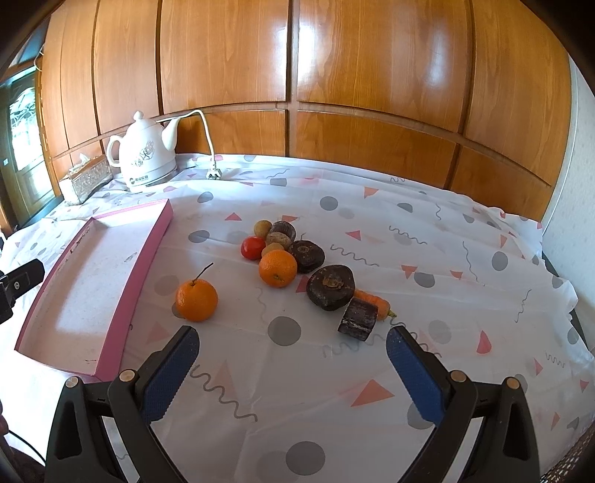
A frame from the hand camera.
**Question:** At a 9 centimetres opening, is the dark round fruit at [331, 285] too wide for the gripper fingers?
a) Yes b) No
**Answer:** b

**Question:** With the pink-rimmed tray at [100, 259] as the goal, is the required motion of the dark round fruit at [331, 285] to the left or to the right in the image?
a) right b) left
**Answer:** b

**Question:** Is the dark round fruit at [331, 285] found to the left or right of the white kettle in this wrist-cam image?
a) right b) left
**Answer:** a

